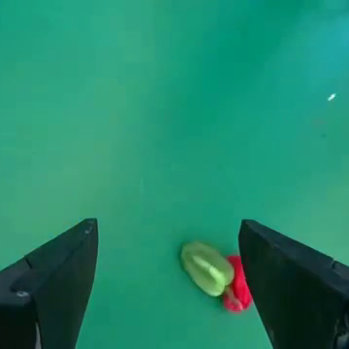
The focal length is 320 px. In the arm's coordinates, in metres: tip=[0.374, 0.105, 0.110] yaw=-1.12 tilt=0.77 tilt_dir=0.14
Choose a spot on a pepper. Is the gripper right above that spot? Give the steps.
Pepper: pixel (219, 274)
Going straight down, the gripper lands at: (109, 267)
Error right in the picture ≈ 0.076 m
Error up in the picture ≈ -0.004 m
Picture right, in the arm's axes = (cos(yaw), sin(yaw)) = (cos(-1.12), sin(-1.12)) = (0.436, -0.900)
Picture up, in the arm's axes = (-sin(yaw), cos(yaw)) = (0.900, 0.436)
Move = error right · picture right + error up · picture up = 0.076 · (0.436, -0.900) + (-0.004) · (0.900, 0.436) = (0.030, -0.070) m
Goal = tip + move = (0.374, 0.105) + (0.030, -0.070) = (0.404, 0.035) m
Distance to move = √(0.030² + (-0.070)²) = 0.076 m
Lined up (within 0.02 m)? 0.076 ≥ 0.02, so no
